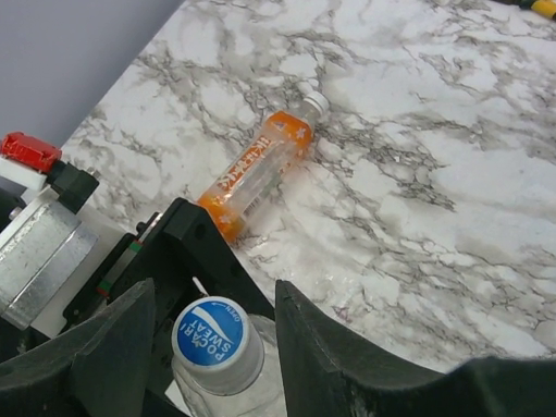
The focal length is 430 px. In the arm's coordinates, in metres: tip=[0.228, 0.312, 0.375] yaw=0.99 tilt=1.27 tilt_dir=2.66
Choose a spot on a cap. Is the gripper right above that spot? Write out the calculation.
Cap: at (218, 344)
Spot straight below the gripper: (223, 299)
Error right in the image ~ -0.001 m
Error up in the image ~ -0.017 m
Image right, in the arm's axes = (cos(yaw), sin(yaw)) = (cos(0.99), sin(0.99)) = (0.549, 0.836)
Image up, in the arm's axes = (-sin(yaw), cos(yaw)) = (-0.836, 0.549)
Move = error right * image right + error up * image up = -0.001 * (0.549, 0.836) + (-0.017) * (-0.836, 0.549) = (0.014, -0.010) m
New position = tip + move = (0.228, 0.312) + (0.014, -0.010) = (0.242, 0.302) m
Distance to move = sqrt(0.014**2 + (-0.010)**2) = 0.017 m
Lined up (within 0.02 m)? 0.017 < 0.02, so yes
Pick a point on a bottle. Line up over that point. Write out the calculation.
Bottle: at (281, 145)
Spot straight below the gripper: (223, 299)
Error right in the image ~ -0.024 m, ignoring height (the point only appears right of the landing spot because of the viewpoint)
Error up in the image ~ 0.253 m
Image right, in the arm's axes = (cos(yaw), sin(yaw)) = (cos(0.99), sin(0.99)) = (0.549, 0.836)
Image up, in the arm's axes = (-sin(yaw), cos(yaw)) = (-0.836, 0.549)
Move = error right * image right + error up * image up = -0.024 * (0.549, 0.836) + 0.253 * (-0.836, 0.549) = (-0.225, 0.119) m
New position = tip + move = (0.228, 0.312) + (-0.225, 0.119) = (0.003, 0.431) m
Distance to move = sqrt((-0.225)**2 + 0.119**2) = 0.255 m
Lined up before moving (within 0.02 m)? 0.255 >= 0.02, so no
